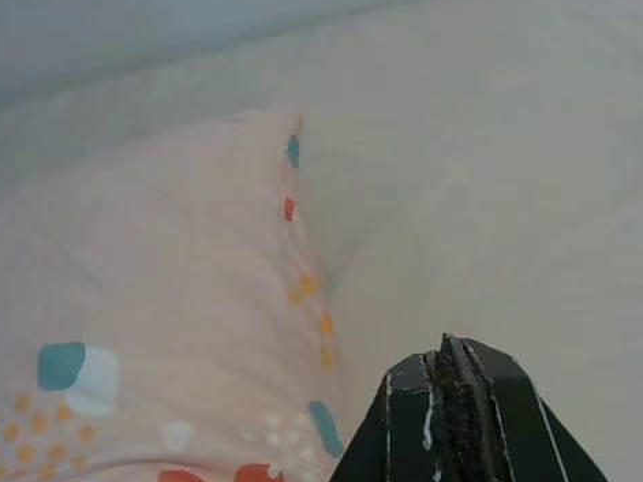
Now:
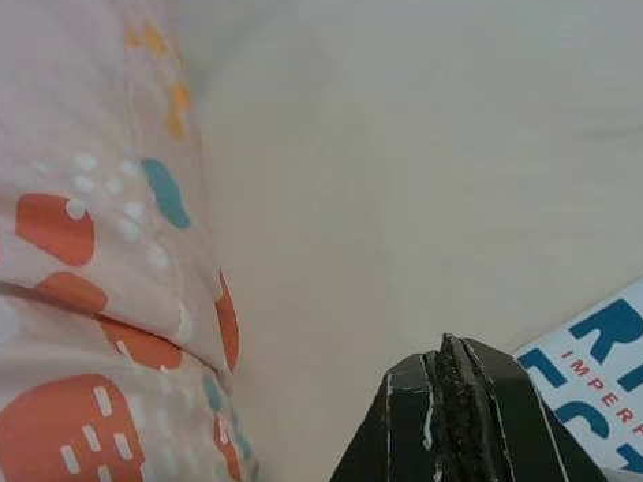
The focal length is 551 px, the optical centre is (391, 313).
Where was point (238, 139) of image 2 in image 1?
[365, 338]
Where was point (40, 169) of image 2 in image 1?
[247, 437]
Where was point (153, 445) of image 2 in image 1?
out of view
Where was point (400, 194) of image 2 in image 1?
hidden
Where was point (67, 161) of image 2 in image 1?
[263, 425]
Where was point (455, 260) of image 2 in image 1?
hidden
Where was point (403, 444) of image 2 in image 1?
on the gripper
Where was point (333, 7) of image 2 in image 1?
[437, 210]
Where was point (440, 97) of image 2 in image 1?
[535, 287]
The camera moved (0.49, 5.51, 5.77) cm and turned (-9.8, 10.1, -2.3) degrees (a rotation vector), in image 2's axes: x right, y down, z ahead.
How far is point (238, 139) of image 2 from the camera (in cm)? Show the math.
Match in image 1: (365, 338)
Lens distortion: small
Without the rotation = (365, 338) rotated by (9.8, -10.1, 2.3) degrees = (266, 239)
Parallax in y = 239 - 139 = 100 px
Pixels from centre = 239 - 313 = -74 px
Depth = (focal length * move down - pixels from centre * move ahead) / parallax = (551 * 5.51 - (-74) * 5.77) / 100 = (3036.01 - (-426.98)) / 100 = 3462.99 / 100 = 34.6 cm
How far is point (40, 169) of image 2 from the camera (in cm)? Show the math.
Match in image 1: (247, 437)
Lens distortion: small
Without the rotation = (247, 437) rotated by (9.8, -10.1, 2.3) degrees = (138, 337)
Parallax in y = 337 - 169 = 168 px
Pixels from centre = 337 - 313 = 24 px
Depth = (focal length * move down - pixels from centre * move ahead) / parallax = (551 * 5.51 - 24 * 5.77) / 168 = (3036.01 - 138.48) / 168 = 2897.53 / 168 = 17.2 cm
